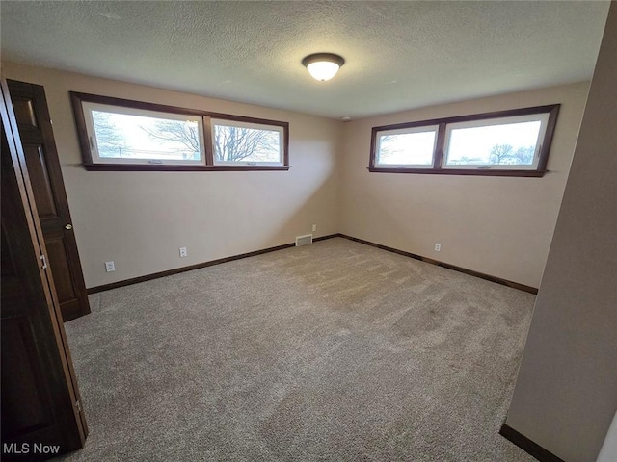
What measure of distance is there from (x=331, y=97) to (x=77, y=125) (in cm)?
278

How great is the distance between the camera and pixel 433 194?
376cm

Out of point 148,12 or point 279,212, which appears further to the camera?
point 279,212

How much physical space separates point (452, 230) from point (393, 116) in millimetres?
2030

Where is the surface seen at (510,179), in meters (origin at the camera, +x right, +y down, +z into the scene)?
(2.45, -0.63, 3.03)

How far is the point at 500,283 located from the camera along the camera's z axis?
3232 millimetres

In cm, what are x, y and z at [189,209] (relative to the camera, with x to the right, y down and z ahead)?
(-162, -29, 339)

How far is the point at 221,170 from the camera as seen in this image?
11.7ft

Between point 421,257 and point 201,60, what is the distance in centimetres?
382

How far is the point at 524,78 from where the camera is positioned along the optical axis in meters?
2.42

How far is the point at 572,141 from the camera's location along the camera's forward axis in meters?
2.60

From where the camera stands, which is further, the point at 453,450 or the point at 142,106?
the point at 142,106

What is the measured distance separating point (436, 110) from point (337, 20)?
2639mm

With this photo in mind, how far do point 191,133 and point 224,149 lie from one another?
0.47m

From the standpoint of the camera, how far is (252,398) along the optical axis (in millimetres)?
1579

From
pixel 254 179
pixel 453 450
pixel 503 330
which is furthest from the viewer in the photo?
pixel 254 179

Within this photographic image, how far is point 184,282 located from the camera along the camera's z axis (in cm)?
316

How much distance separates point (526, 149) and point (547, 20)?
184 centimetres

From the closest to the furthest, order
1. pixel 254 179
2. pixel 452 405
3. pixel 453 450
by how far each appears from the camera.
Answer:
pixel 453 450 → pixel 452 405 → pixel 254 179

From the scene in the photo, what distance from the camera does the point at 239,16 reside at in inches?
60.0

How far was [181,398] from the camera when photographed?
5.16 ft

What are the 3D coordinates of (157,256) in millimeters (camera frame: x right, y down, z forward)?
(-1958, 332, 3238)

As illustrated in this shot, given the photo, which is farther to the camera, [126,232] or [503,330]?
[126,232]
